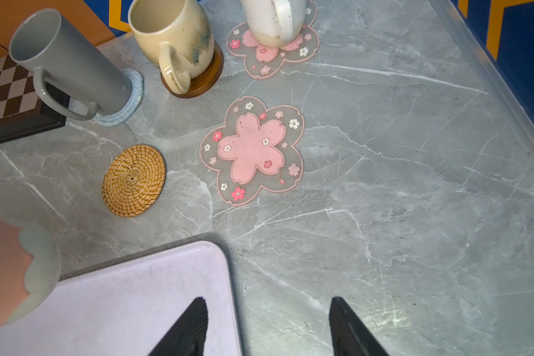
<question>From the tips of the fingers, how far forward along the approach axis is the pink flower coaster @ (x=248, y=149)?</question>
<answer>23.1 centimetres</answer>
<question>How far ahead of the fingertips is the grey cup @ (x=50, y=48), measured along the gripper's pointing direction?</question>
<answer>23.9 centimetres</answer>
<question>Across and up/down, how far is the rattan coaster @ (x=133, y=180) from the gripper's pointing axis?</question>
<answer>20.7 centimetres to the left, 4.9 centimetres down</answer>
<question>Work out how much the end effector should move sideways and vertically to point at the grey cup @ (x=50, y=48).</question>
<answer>26.9 centimetres to the left, 11.2 centimetres up</answer>
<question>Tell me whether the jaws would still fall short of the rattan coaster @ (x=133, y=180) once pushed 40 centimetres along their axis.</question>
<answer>no</answer>
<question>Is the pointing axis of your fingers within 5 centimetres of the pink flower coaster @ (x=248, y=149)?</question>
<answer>yes</answer>
